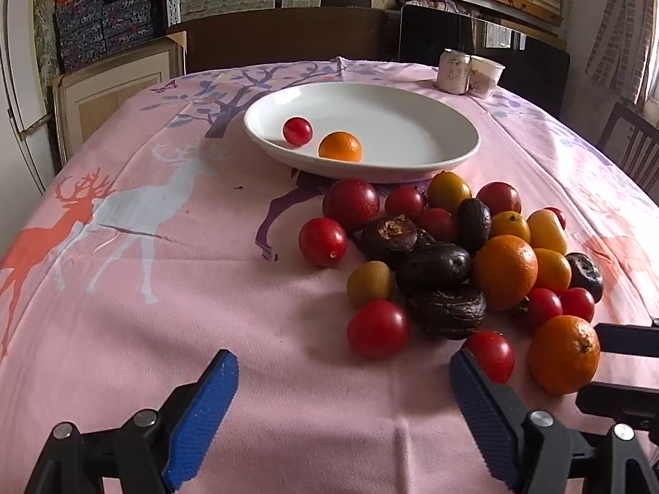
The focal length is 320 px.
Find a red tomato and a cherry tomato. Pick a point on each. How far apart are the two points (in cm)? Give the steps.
Red tomato: at (377, 329), depth ≈ 15.3 cm
Cherry tomato: at (323, 240), depth ≈ 19.3 cm
Gap across the image ≈ 5.5 cm
Depth gap = 19.3 − 15.3 = 4.0 cm
Total distance = √(gap across the image² + depth gap²) = √(5.5² + 4.0²) = 6.8 cm
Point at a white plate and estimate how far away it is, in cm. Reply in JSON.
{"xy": [409, 135], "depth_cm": 35.0}
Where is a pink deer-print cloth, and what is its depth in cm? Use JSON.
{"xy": [343, 471], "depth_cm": 11.6}
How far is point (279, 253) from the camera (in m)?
0.214
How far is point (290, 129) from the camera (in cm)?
28.8
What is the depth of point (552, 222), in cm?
20.6
